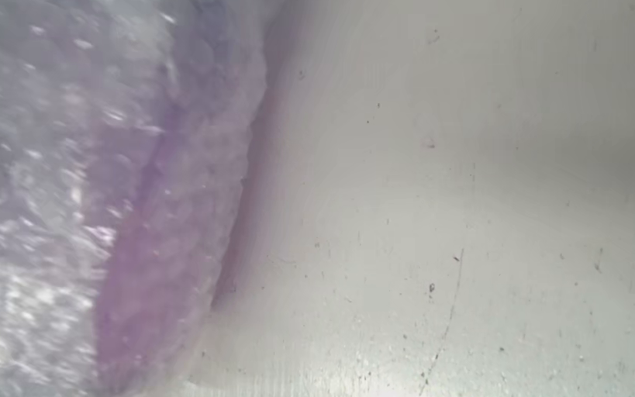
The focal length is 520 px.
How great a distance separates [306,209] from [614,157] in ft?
0.33

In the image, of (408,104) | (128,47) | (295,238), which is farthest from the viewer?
(295,238)

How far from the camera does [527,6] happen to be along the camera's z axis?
0.15 meters

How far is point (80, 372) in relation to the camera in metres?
0.16

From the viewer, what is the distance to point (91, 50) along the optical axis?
138 millimetres

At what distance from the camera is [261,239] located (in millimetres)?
207

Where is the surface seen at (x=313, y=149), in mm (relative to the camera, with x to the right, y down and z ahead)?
(-1, -17, 191)

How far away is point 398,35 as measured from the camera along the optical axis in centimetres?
17.2

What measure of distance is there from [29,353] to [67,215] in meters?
0.04

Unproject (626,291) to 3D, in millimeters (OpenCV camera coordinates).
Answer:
(83, 23, 141)

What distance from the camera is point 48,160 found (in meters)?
0.15

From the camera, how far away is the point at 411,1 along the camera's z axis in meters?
0.17

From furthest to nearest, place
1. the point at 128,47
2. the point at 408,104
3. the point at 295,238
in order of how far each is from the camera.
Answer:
the point at 295,238 → the point at 408,104 → the point at 128,47

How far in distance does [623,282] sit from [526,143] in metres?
0.04

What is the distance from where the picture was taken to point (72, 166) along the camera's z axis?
0.14 metres

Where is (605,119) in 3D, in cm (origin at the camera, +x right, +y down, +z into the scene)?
(7.8, -2.0, 14.2)

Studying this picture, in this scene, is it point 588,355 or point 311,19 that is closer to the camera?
point 588,355

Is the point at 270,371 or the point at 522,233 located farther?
the point at 270,371

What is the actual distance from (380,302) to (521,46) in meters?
0.09

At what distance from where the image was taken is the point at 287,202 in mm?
199

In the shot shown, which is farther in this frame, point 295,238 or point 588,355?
point 295,238

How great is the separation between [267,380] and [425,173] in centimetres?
10.2

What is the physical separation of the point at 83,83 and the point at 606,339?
15.7 centimetres
